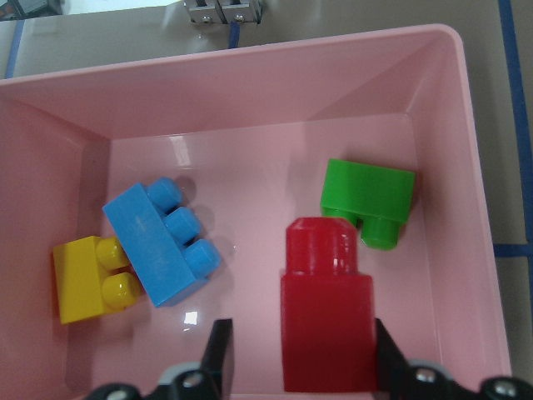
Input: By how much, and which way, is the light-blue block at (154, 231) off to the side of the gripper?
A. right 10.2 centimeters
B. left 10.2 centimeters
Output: B
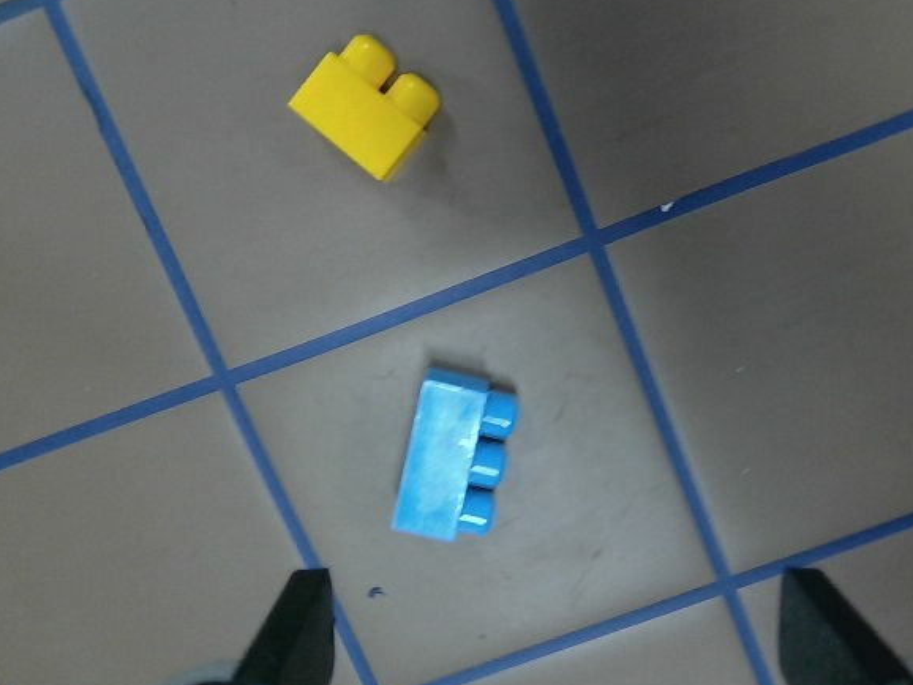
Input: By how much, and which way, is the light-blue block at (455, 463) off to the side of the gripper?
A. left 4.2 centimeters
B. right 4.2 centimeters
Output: A
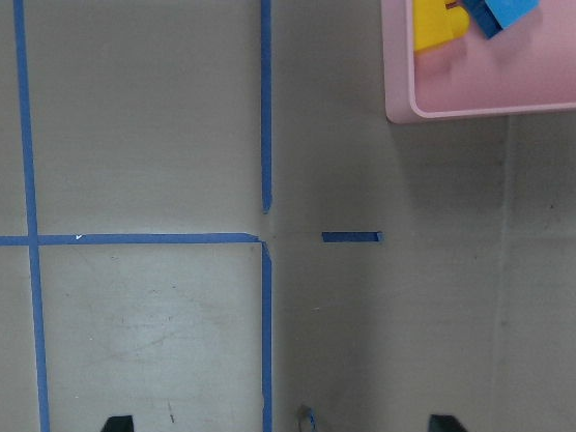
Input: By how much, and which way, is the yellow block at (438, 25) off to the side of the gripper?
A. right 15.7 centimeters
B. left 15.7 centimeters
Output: A
